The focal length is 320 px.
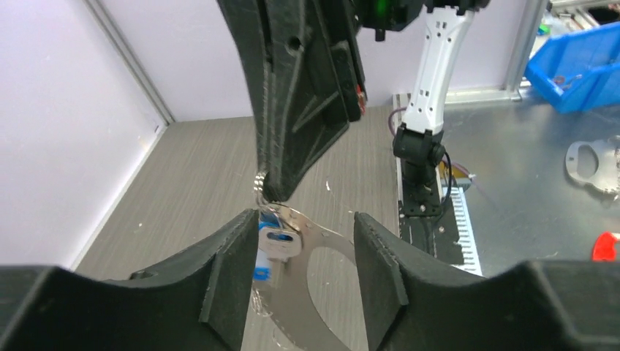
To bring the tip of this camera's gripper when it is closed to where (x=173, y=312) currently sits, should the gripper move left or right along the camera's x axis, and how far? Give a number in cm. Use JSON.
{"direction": "left", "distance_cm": 2.2}

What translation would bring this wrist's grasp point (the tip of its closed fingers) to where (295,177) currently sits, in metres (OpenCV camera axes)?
(-0.005, -0.018, 0.018)

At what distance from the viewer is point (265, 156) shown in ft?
0.54

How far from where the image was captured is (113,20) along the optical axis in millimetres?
820

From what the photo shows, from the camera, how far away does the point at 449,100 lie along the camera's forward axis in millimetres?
821

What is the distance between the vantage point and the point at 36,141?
2.169 feet

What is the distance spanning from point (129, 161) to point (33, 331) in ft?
3.27

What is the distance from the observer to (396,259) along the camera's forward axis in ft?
0.28

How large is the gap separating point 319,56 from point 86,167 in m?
0.81

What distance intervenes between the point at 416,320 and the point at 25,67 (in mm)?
880

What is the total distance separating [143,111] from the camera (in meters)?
0.96

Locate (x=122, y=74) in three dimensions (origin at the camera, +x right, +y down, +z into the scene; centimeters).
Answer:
(-52.6, -29.1, 88.0)

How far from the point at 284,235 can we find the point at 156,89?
0.97 metres

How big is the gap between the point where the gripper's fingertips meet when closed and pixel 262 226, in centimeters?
3.1

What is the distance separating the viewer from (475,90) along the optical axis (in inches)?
32.30

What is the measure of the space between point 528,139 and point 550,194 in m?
0.15

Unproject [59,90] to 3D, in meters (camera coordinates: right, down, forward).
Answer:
(-0.569, -0.198, 0.710)

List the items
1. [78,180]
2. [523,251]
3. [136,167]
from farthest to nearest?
1. [136,167]
2. [78,180]
3. [523,251]

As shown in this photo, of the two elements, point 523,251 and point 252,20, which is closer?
point 252,20

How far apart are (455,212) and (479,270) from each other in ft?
0.39

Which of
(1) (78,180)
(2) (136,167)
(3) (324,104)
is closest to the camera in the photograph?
(3) (324,104)

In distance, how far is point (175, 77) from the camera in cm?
93.0

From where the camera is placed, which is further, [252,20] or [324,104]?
[324,104]

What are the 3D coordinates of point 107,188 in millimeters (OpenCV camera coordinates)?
(-533, 28, 827)

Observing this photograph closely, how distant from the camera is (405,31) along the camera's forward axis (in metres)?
0.74

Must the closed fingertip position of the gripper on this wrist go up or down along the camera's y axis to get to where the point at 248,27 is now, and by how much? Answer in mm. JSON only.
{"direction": "up", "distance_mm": 99}

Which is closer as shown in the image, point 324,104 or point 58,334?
point 58,334
